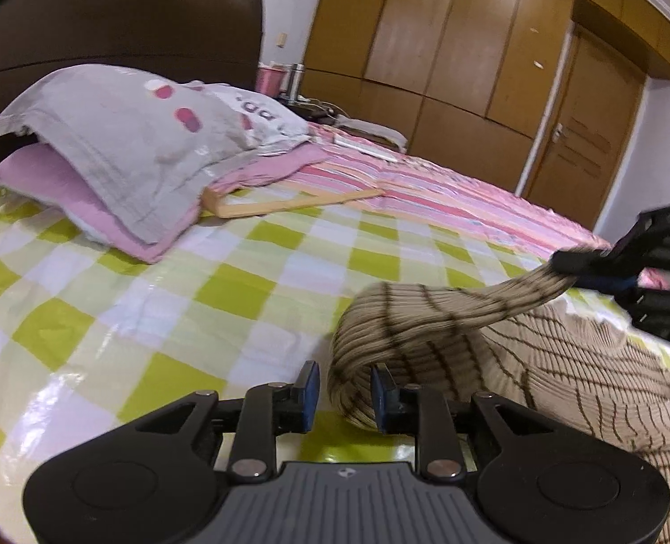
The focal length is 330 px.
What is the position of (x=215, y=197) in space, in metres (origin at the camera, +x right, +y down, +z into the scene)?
(-0.129, -0.081, 0.335)

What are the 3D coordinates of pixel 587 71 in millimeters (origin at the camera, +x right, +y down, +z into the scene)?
(2190, -1837, 1877)

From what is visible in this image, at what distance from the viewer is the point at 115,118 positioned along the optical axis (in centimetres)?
27.1

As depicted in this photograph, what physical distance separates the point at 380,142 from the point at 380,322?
1.265m

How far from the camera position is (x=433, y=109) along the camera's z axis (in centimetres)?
196.6

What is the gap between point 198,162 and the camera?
0.354m

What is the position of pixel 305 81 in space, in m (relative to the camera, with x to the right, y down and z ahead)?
(-0.213, -1.329, 2.029)

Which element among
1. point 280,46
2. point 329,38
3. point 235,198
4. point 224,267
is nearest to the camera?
point 224,267

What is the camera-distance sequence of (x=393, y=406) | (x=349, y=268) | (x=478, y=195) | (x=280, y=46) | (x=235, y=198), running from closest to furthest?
(x=393, y=406)
(x=349, y=268)
(x=235, y=198)
(x=478, y=195)
(x=280, y=46)

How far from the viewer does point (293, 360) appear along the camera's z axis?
0.728 feet

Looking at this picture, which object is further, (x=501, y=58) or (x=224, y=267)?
(x=501, y=58)

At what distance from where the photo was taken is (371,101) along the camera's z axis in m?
2.019

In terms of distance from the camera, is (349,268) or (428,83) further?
(428,83)

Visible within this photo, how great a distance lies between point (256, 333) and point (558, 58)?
2613 mm

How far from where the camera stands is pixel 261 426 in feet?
0.244

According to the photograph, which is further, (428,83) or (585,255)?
(428,83)

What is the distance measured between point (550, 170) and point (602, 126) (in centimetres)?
75.2

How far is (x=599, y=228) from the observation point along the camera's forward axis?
2.514m

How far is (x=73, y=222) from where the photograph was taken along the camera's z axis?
251mm

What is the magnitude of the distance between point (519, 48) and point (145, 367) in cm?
253.7

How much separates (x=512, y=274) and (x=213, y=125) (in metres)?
0.473

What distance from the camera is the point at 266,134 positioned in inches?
22.77

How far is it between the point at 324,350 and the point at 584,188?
3.289 meters
